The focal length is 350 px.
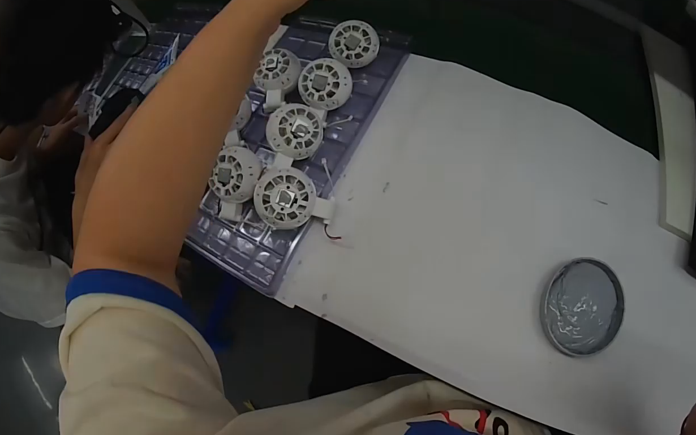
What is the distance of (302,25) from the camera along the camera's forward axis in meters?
0.475

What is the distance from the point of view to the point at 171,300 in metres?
0.199

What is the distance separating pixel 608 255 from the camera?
29.6 centimetres

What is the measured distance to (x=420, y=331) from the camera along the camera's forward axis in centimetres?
32.9

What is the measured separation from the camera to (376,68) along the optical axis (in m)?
0.429

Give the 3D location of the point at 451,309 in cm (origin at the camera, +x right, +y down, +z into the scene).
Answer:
(10.2, 9.0, 32.5)

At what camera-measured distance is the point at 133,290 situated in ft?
0.589

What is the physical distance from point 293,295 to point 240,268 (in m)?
0.069

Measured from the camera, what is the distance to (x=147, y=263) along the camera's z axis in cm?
21.0

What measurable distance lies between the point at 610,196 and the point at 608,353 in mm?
178

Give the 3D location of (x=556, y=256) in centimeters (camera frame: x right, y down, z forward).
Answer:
(21.3, 3.8, 30.7)

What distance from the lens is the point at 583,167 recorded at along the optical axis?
0.339m

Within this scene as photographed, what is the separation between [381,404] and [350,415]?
4.8cm

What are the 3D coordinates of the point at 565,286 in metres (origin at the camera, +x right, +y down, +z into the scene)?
(0.218, 0.067, 0.295)

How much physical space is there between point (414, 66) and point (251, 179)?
25.1 cm

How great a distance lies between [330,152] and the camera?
40.2 cm
